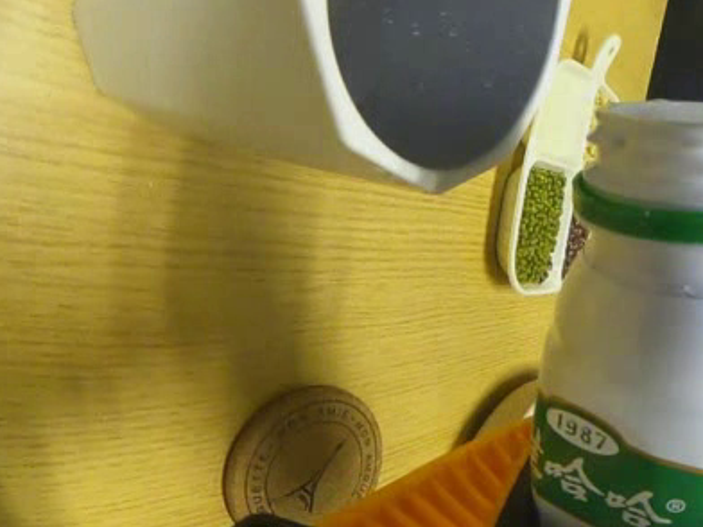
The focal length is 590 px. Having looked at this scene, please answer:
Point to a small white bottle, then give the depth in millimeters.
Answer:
[685,330], 75 millimeters

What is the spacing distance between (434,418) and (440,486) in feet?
0.759

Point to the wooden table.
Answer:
[60,276]

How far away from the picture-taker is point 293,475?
24.0cm

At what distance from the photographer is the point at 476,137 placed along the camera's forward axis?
0.113 m

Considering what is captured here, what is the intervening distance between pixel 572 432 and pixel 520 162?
0.905ft

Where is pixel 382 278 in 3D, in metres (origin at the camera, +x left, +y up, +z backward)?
(-0.015, -0.008, -0.284)

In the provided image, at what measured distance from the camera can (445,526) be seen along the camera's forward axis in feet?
0.347

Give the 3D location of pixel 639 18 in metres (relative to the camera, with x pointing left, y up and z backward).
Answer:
(-0.264, 0.280, -0.481)

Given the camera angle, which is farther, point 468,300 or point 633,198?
point 468,300

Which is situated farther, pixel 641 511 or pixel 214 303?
pixel 214 303

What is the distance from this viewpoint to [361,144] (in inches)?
3.49

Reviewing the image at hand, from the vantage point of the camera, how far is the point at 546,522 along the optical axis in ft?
0.367

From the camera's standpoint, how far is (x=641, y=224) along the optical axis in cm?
7.4

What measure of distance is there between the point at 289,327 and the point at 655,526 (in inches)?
6.76

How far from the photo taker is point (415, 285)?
30.6cm

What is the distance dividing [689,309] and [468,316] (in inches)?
11.26

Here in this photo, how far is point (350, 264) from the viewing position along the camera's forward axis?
0.261m

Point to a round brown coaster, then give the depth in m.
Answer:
[300,454], 0.244 m

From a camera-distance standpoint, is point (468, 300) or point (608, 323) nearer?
point (608, 323)
